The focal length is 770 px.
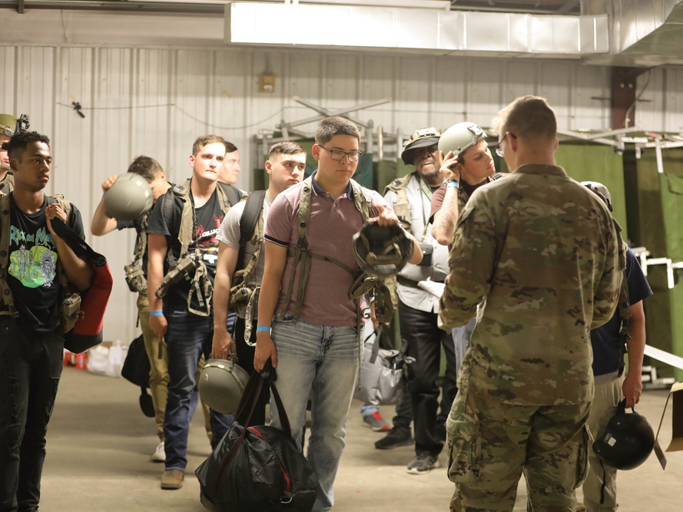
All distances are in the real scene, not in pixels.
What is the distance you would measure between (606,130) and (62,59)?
5439 mm

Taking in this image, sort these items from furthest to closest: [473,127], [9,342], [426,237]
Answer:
1. [426,237]
2. [473,127]
3. [9,342]

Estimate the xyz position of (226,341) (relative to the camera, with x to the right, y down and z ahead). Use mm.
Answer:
(-537, 401, 3611)

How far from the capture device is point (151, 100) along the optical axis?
8.00 m

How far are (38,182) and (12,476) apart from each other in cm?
121

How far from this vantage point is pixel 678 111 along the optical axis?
27.5 ft

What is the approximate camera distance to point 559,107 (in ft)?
27.2

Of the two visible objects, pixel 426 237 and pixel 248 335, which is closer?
pixel 248 335

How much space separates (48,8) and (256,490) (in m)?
6.60

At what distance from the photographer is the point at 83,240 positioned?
3.34 metres

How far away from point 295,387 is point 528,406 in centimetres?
112

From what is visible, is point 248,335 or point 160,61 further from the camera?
point 160,61

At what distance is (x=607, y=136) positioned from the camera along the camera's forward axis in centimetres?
708

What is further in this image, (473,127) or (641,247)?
(641,247)

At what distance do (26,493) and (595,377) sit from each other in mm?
2479

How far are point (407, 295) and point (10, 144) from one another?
2362 millimetres

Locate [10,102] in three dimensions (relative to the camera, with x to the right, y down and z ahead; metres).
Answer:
(-3.35, -1.56, 7.86)

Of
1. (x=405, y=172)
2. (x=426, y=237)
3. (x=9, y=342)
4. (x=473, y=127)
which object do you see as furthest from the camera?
(x=405, y=172)

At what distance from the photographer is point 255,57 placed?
806 cm

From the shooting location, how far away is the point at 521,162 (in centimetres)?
247

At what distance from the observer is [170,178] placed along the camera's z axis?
8012mm

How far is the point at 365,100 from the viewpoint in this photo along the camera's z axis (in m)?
8.16

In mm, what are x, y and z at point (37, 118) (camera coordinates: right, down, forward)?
(-3107, -1404, 7922)
